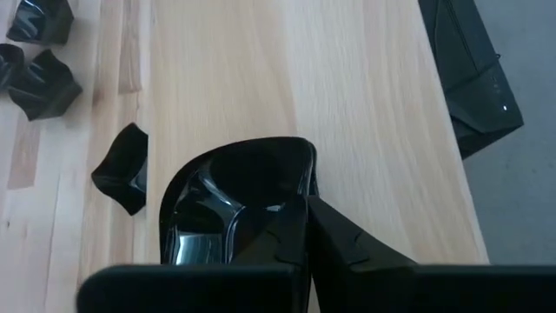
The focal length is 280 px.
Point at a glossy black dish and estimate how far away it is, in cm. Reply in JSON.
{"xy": [45, 89], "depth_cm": 40.8}
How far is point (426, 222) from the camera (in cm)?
14.8
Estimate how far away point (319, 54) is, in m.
0.187
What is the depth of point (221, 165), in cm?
14.8
